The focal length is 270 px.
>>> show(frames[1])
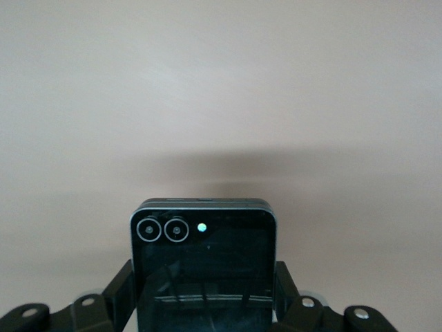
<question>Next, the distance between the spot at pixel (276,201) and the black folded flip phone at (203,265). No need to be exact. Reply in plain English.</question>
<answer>The spot at pixel (276,201) and the black folded flip phone at (203,265) sit about 162 millimeters from each other.</answer>
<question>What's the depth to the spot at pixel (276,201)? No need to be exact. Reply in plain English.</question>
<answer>The estimated depth of the spot at pixel (276,201) from the camera is 279 millimeters.</answer>
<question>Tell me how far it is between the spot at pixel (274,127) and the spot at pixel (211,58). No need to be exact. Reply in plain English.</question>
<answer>The spot at pixel (211,58) lies at a distance from the spot at pixel (274,127) of about 89 millimeters.</answer>
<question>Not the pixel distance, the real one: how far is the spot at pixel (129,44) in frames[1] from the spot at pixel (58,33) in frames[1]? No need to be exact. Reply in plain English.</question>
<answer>Taking depth into account, the spot at pixel (129,44) in frames[1] and the spot at pixel (58,33) in frames[1] are 64 millimeters apart.</answer>
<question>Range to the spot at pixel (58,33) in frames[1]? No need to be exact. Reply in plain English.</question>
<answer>The spot at pixel (58,33) in frames[1] lies at roughly 242 millimeters from the camera.</answer>
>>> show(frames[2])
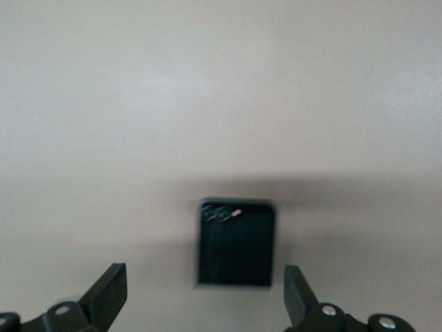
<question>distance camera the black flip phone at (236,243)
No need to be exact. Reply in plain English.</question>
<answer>By my estimate, the black flip phone at (236,243) is 255 millimeters from the camera.</answer>
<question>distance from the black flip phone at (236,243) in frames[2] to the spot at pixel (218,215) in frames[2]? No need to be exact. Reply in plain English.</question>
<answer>The black flip phone at (236,243) in frames[2] and the spot at pixel (218,215) in frames[2] sit about 32 millimeters from each other.</answer>
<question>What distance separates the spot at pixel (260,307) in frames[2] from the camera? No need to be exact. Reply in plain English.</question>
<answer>The camera is separated from the spot at pixel (260,307) in frames[2] by 269 millimeters.</answer>
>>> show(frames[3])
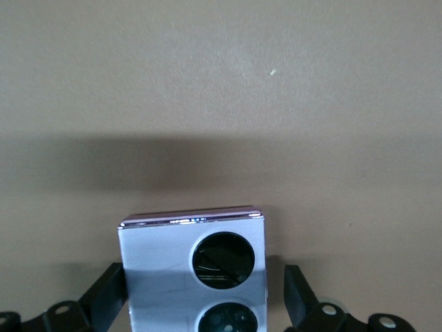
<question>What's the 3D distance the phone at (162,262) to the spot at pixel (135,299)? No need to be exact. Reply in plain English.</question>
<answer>A straight line from the phone at (162,262) to the spot at pixel (135,299) would be 25 millimeters long.</answer>
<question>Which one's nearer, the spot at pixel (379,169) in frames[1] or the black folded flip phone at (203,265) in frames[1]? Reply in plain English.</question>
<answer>Between the spot at pixel (379,169) in frames[1] and the black folded flip phone at (203,265) in frames[1], the one that comes first in depth is the black folded flip phone at (203,265) in frames[1].</answer>
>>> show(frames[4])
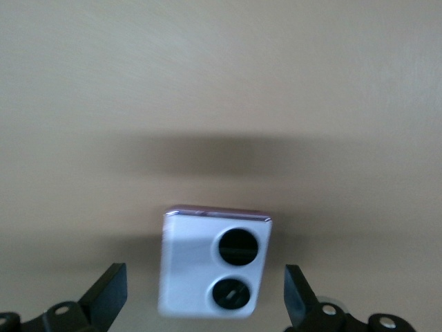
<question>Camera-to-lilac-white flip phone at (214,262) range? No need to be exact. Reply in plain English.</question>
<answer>Measured from the camera, the lilac-white flip phone at (214,262) is 195 millimeters away.</answer>
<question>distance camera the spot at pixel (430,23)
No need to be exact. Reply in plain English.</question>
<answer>The z-distance from the camera to the spot at pixel (430,23) is 184 millimeters.</answer>
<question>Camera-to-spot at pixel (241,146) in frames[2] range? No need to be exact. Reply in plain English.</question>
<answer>Seen from the camera, the spot at pixel (241,146) in frames[2] lies at a depth of 249 millimeters.</answer>
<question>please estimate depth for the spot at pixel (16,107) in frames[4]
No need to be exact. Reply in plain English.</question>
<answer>The range from the camera to the spot at pixel (16,107) in frames[4] is 172 millimeters.</answer>
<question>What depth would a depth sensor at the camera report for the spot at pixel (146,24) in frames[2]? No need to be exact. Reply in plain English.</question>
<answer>The estimated depth of the spot at pixel (146,24) in frames[2] from the camera is 236 millimeters.</answer>
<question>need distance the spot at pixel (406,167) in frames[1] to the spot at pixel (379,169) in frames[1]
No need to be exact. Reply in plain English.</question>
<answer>The segment joining the spot at pixel (406,167) in frames[1] and the spot at pixel (379,169) in frames[1] has a length of 28 millimeters.</answer>
